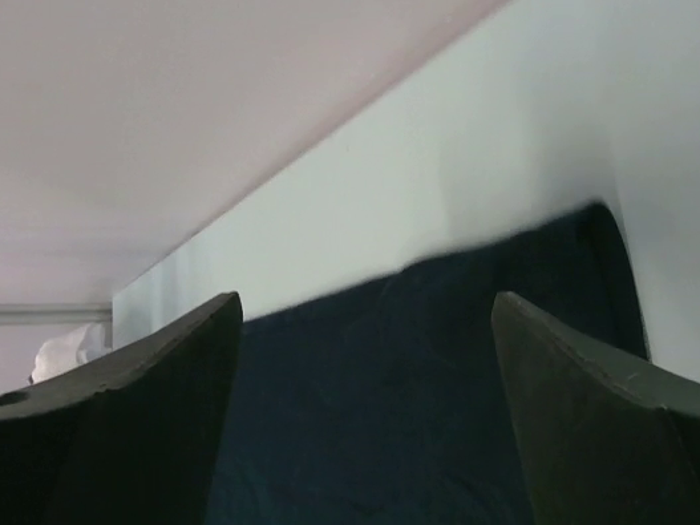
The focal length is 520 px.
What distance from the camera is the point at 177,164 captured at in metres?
0.380

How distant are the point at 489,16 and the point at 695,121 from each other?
0.370 ft

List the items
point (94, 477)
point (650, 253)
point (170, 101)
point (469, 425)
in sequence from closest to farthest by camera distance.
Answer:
point (94, 477) < point (650, 253) < point (469, 425) < point (170, 101)

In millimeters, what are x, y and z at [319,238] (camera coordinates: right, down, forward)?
(-20, -16, 350)

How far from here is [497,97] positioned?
23.1 centimetres

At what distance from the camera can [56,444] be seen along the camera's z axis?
0.068m

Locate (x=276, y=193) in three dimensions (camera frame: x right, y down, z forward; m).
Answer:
(-0.057, -0.054, 0.409)

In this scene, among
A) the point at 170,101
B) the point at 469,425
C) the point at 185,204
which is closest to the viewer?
the point at 469,425

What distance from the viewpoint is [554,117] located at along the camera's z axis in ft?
0.676

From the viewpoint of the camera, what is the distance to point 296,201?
0.381 metres

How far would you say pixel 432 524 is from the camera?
244 millimetres

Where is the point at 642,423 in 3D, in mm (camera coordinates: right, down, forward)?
(38, 21, 67)

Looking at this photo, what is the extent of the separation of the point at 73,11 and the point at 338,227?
178 mm

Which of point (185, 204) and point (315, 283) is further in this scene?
point (185, 204)

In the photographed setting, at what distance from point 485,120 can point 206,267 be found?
36.5 centimetres

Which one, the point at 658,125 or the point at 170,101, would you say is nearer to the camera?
the point at 658,125

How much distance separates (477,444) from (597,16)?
7.07 inches

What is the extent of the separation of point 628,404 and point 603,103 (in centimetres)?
15.4

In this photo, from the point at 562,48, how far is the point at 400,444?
7.80 inches

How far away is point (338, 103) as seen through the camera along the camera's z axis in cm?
31.8

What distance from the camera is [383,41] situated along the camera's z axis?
0.263 metres

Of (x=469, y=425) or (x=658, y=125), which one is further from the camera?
(x=469, y=425)

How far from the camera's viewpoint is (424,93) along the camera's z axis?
10.73 inches
